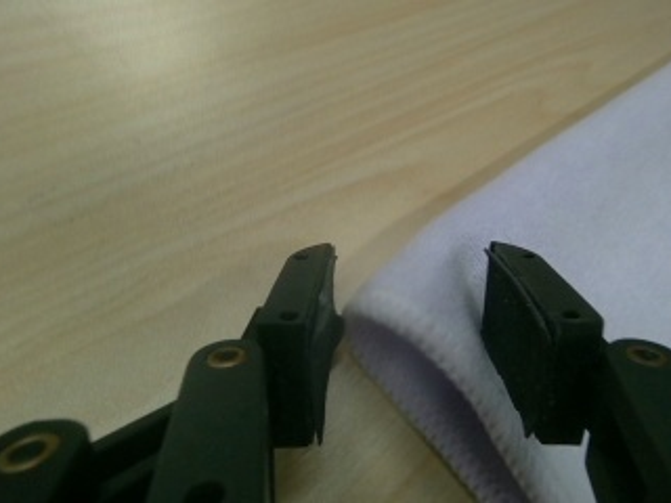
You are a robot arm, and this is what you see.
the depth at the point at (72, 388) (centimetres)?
about 10.5 centimetres

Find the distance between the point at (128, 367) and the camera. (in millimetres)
about 108 millimetres

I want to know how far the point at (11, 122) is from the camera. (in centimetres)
about 13.6 centimetres

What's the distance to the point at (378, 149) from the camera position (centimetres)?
about 15.2 centimetres

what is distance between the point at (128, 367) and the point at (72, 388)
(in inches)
about 0.5 inches

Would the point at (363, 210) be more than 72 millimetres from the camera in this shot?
yes

